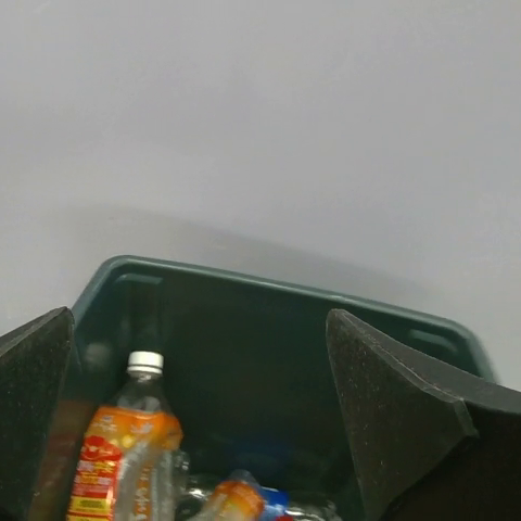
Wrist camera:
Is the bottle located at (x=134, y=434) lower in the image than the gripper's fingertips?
Yes.
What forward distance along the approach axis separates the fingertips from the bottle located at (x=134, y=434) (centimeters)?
Around 3.3 centimeters to go.
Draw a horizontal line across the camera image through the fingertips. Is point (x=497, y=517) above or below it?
Point (x=497, y=517) appears below the fingertips in the camera image.
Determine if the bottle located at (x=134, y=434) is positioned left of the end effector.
Yes.
